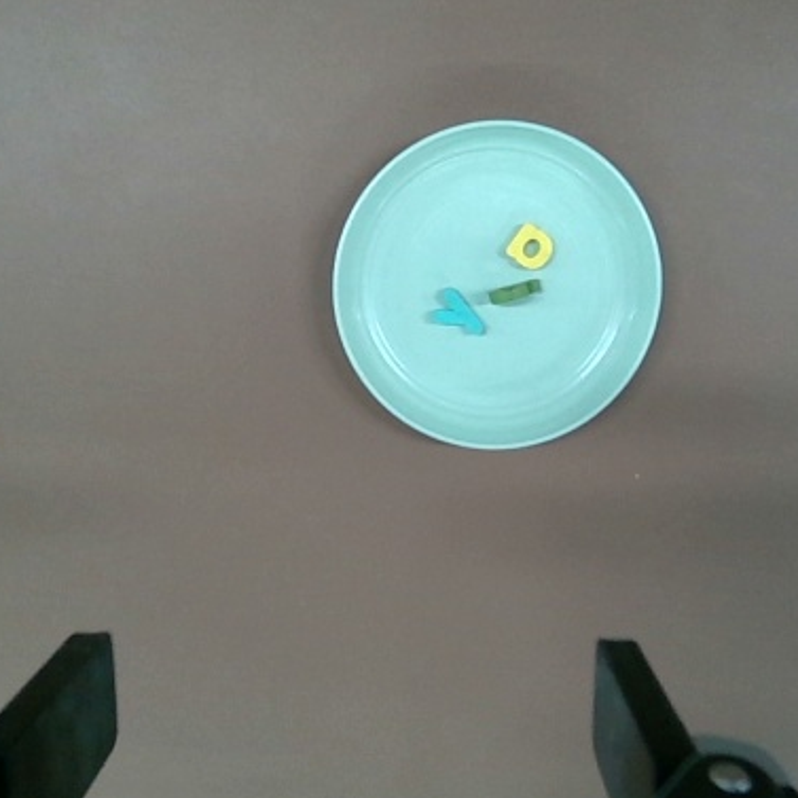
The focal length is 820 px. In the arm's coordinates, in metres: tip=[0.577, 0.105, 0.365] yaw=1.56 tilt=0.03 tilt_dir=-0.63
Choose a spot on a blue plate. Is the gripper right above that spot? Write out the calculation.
Blue plate: pixel (432, 227)
Spot straight below the gripper: (404, 371)
Offset right in the image ≈ 0.019 m
Offset up in the image ≈ 0.090 m
Image right, in the arm's axes = (cos(yaw), sin(yaw)) = (cos(1.56), sin(1.56)) = (0.011, 1.000)
Image up, in the arm's axes = (-sin(yaw), cos(yaw)) = (-1.000, 0.011)
Move = offset right × image right + offset up × image up = 0.019 × (0.011, 1.000) + 0.090 × (-1.000, 0.011) = (-0.090, 0.020) m
New position = tip + move = (0.577, 0.105) + (-0.090, 0.020) = (0.487, 0.125) m
Length of the move = √((-0.090)² + 0.020²) = 0.092 m
Lined up (within 0.02 m)? 0.092 ≥ 0.02, so no
